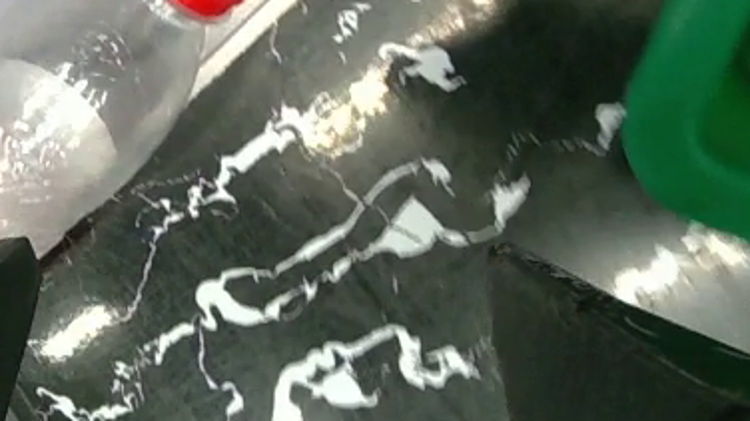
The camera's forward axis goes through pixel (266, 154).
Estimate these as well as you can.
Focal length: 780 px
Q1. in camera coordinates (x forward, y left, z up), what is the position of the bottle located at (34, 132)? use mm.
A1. (229, 68, 7)

